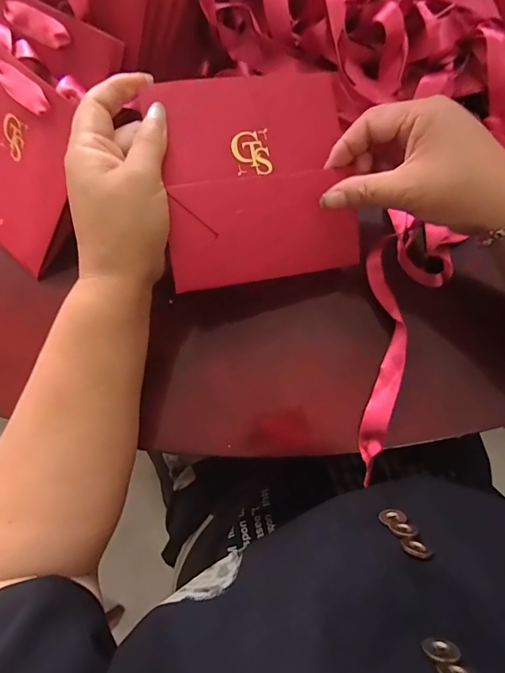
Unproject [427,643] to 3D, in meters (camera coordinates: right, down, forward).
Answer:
(0.075, 0.132, 0.176)

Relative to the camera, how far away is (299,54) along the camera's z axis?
1.154ft

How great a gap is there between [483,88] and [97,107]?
316 mm

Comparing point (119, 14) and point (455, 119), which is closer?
point (455, 119)

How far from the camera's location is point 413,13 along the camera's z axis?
0.334 m

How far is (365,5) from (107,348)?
358 millimetres

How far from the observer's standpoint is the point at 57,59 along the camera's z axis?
316mm

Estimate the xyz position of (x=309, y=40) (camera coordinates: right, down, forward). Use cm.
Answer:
(4.7, -24.8, 34.2)

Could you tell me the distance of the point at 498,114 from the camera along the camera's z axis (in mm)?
344

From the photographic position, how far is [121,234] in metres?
0.241

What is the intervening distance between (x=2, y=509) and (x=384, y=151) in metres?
0.338

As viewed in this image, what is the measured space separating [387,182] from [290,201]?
0.220 feet

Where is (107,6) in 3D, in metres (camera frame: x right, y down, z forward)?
(-0.106, -0.243, 0.300)

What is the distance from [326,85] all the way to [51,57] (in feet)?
0.700

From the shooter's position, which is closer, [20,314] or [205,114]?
[205,114]

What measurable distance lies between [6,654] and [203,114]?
0.325 metres

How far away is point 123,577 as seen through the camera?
3.519ft

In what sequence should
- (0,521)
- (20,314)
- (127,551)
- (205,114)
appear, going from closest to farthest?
(0,521) < (205,114) < (20,314) < (127,551)

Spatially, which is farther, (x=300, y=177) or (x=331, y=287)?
(x=331, y=287)

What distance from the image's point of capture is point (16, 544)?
22.9cm

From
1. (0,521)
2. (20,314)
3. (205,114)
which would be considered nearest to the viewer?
(0,521)

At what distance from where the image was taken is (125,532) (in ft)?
3.655

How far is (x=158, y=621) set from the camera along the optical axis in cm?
22.4
